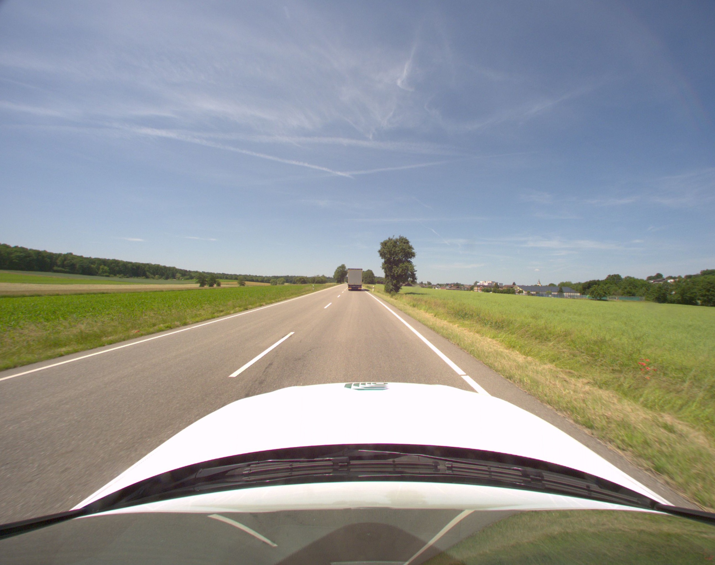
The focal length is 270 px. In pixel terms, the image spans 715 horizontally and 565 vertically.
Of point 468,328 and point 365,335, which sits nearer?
point 365,335

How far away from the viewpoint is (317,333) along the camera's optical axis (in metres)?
8.08

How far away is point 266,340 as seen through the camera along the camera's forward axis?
7.19 m

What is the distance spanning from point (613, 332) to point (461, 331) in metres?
6.00

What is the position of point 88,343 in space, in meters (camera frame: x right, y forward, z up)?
(-7.10, 6.94, -1.61)

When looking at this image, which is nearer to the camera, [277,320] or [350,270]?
[277,320]

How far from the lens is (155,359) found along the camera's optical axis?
549cm

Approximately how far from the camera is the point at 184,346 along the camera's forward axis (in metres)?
6.70

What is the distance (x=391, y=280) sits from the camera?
4300 centimetres

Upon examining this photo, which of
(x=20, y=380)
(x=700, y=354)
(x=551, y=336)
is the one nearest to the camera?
(x=20, y=380)

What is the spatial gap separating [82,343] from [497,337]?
1276cm

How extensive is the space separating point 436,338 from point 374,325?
287cm

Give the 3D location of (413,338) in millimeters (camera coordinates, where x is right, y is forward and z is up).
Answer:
(1379, 7253, -1544)

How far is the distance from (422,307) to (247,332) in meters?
12.1

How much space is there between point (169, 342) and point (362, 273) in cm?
3995

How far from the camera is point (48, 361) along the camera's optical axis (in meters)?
5.52

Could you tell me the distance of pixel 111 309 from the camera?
22965mm

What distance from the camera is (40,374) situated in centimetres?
475

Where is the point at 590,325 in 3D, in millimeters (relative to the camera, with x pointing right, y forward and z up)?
(10077, 11826, -1934)

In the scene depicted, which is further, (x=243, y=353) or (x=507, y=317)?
(x=507, y=317)

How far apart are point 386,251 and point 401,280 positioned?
5121mm

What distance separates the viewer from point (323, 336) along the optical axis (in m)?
7.69

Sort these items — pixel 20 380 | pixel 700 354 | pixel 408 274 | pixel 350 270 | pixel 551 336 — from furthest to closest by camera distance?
pixel 350 270, pixel 408 274, pixel 551 336, pixel 700 354, pixel 20 380
